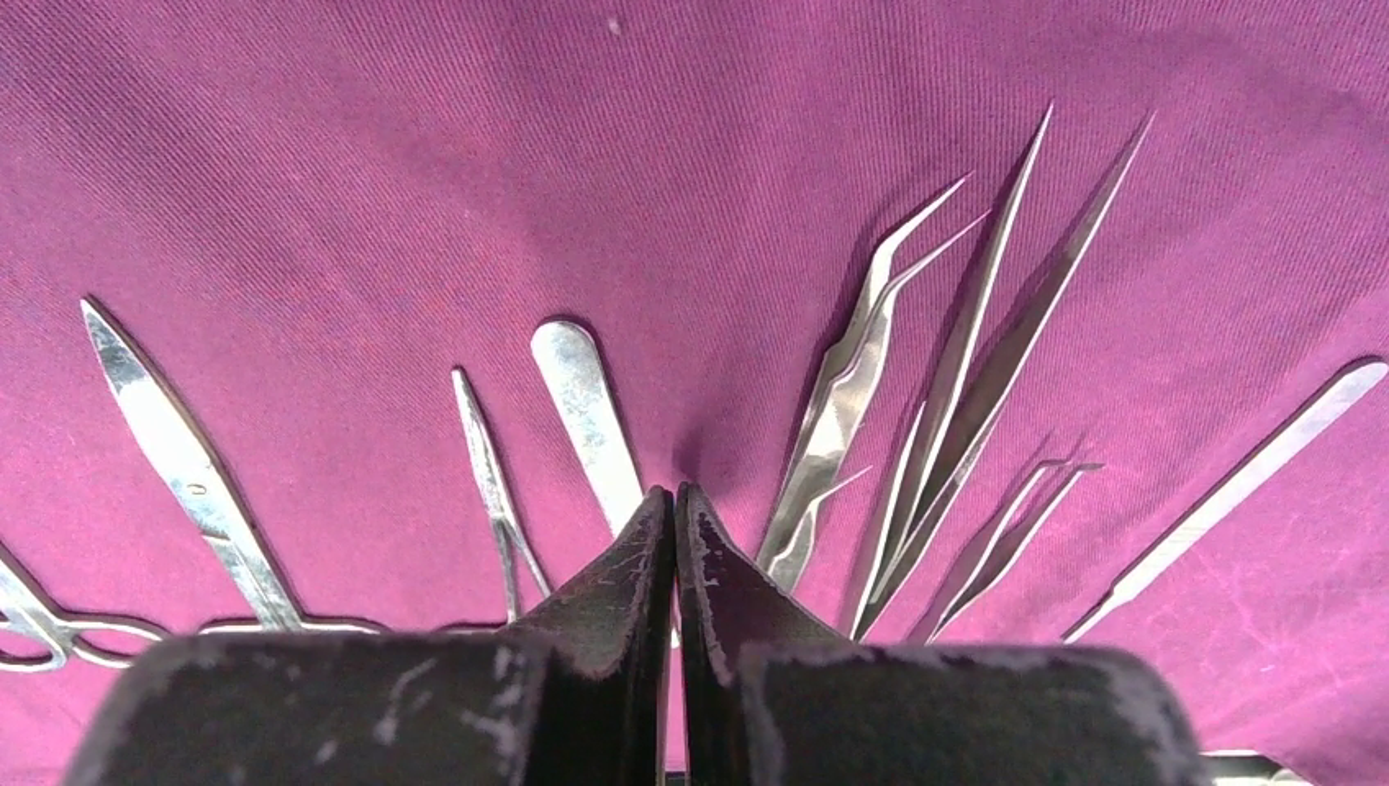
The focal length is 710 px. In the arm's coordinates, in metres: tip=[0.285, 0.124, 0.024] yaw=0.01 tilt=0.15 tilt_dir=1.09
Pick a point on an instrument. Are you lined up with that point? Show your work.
Instrument: pixel (176, 449)
Where the gripper would land: (674, 469)
Gap right in the image ≈ -0.099 m
Gap up in the image ≈ 0.013 m
Image right, in the arm's axes = (cos(yaw), sin(yaw)) = (cos(0.01), sin(0.01)) = (1.000, 0.010)
Image up, in the arm's axes = (-sin(yaw), cos(yaw)) = (-0.010, 1.000)
Move = gap right × image right + gap up × image up = -0.099 × (1.000, 0.010) + 0.013 × (-0.010, 1.000) = (-0.099, 0.012) m
New position = tip + move = (0.285, 0.124) + (-0.099, 0.012) = (0.186, 0.136) m
Length of the move = √((-0.099)² + 0.012²) = 0.100 m
Lined up (within 0.02 m)? 0.100 ≥ 0.02, so no
